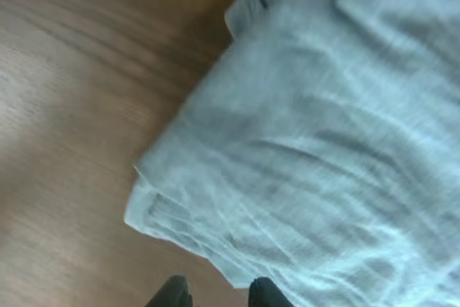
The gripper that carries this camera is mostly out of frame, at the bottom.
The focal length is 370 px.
Input: distance gripper fingertips→the grey cloth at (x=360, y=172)? I need it in cm.
Output: 11.0
